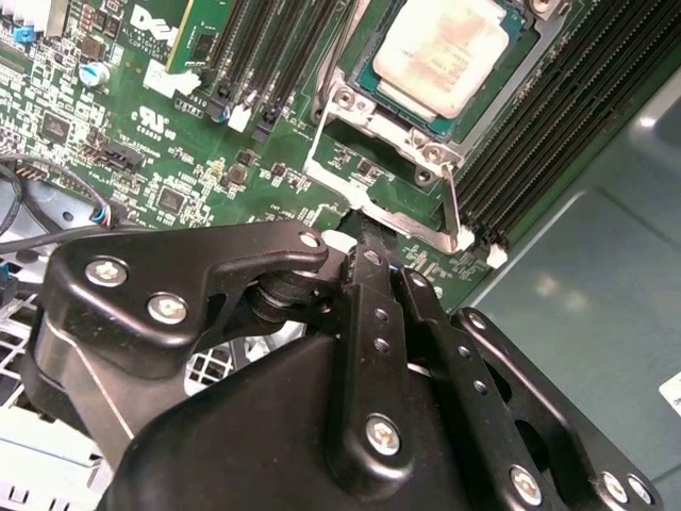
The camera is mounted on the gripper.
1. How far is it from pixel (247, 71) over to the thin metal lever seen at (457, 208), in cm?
10.9 cm.
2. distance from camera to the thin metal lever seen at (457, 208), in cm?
19.5 cm.
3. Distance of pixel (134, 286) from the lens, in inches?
2.8 in.
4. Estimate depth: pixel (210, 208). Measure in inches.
8.3 in.
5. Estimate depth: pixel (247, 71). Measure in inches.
6.9 in.
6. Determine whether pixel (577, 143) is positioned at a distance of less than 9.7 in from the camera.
Yep.
